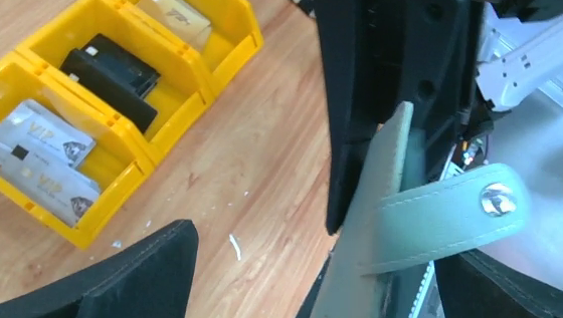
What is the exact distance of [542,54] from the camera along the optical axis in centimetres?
49.5

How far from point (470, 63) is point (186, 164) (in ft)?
1.369

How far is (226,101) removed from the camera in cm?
61.3

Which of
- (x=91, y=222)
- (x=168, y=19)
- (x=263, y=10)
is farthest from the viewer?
(x=263, y=10)

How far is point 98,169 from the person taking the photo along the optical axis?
525 millimetres

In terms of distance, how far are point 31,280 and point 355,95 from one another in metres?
0.429

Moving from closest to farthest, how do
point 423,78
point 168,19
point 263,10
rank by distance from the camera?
point 423,78 → point 168,19 → point 263,10

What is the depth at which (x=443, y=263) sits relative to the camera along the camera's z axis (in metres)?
0.129

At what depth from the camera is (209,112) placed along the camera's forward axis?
0.599 metres

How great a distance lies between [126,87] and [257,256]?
259 mm

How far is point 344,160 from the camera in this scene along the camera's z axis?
0.677 feet

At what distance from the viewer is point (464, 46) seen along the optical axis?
187mm

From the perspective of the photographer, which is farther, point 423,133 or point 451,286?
point 423,133

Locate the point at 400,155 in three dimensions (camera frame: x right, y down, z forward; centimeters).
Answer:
(4.0, -0.1, 14.5)

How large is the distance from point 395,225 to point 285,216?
0.456 metres

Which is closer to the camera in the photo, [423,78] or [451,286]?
[451,286]

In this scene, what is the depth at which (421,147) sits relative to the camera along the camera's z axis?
0.657 feet

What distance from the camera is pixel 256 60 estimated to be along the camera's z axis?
0.653 m

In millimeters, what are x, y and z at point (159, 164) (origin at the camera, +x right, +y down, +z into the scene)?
(-151, 7, 553)

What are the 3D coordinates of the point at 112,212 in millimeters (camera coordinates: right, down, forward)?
(-184, 59, 485)

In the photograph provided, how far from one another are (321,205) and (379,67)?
0.405 metres

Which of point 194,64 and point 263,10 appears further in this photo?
point 263,10

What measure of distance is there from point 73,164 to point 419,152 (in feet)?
1.385
